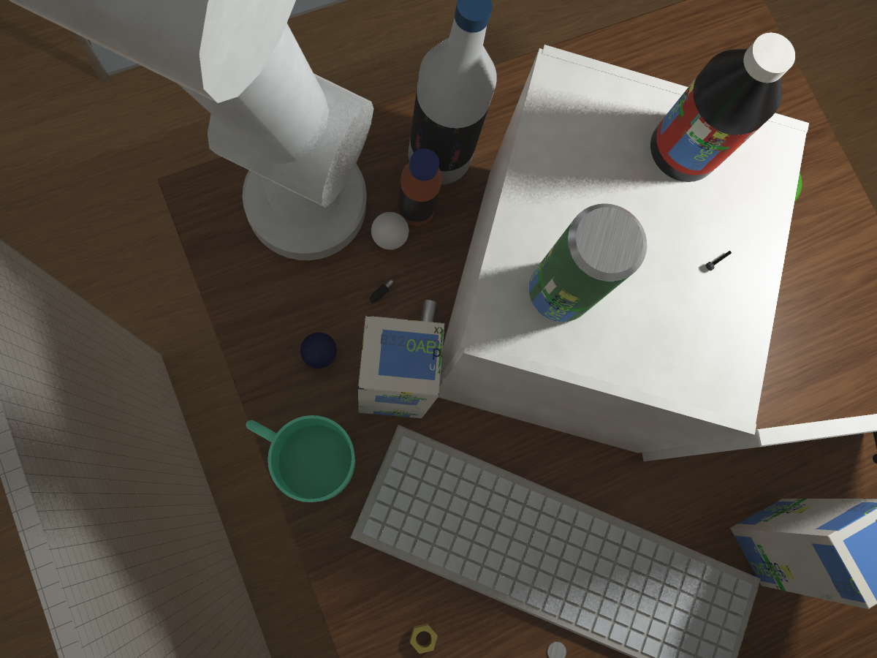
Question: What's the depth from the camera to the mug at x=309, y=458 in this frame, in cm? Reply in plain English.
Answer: 87.3 centimetres or so.

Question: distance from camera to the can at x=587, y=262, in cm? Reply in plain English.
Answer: Maybe 51.8 centimetres.

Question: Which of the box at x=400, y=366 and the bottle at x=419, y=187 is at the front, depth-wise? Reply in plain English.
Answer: It's the box.

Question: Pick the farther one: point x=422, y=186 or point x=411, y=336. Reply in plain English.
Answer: Point x=422, y=186, I'd say.

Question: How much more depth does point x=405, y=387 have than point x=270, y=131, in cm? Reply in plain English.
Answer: Something like 10.4 centimetres.

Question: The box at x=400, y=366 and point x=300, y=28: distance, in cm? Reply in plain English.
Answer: Around 140.9 centimetres, point to point.

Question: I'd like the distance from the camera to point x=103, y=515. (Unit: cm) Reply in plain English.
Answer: Its depth is about 91.4 centimetres.

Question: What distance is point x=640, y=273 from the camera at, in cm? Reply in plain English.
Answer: Somewhere near 66.3 centimetres.

